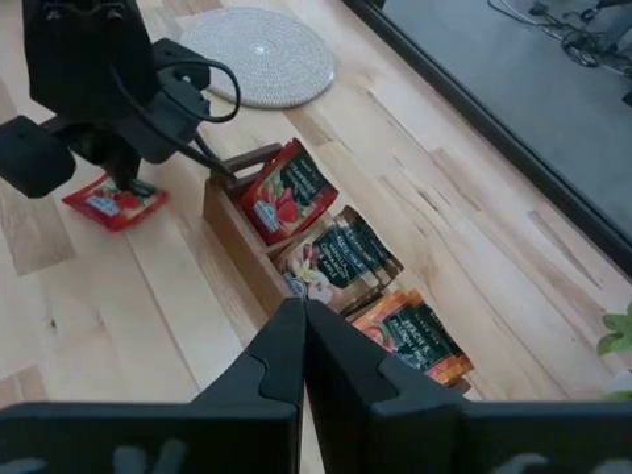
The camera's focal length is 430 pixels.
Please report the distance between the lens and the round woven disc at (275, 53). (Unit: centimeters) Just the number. 54.0
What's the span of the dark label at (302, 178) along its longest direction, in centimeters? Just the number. 4.0
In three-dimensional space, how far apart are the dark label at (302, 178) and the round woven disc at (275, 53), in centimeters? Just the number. 26.5
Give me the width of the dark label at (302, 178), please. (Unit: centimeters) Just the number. 2.7
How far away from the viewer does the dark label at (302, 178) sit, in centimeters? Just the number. 35.3
